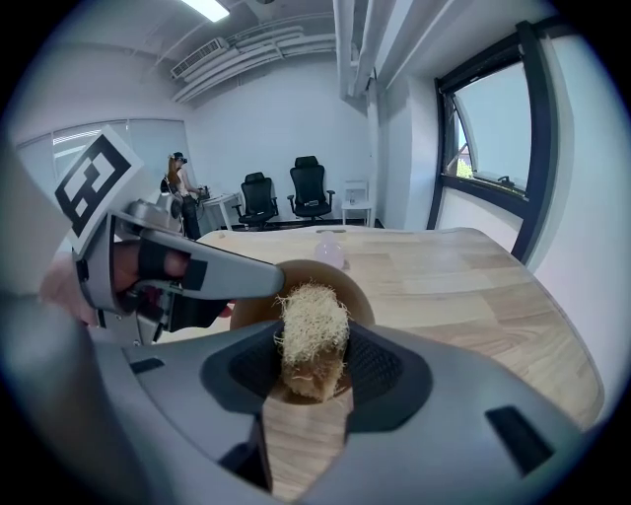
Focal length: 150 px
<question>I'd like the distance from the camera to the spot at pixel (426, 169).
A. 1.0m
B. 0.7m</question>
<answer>A</answer>
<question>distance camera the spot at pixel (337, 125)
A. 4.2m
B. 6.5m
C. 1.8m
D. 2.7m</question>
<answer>C</answer>
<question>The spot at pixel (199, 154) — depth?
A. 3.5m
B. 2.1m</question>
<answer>B</answer>
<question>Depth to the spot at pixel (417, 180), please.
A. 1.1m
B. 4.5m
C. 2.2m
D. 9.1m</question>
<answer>A</answer>
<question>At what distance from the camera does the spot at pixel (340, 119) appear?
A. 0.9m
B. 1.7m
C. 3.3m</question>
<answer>B</answer>
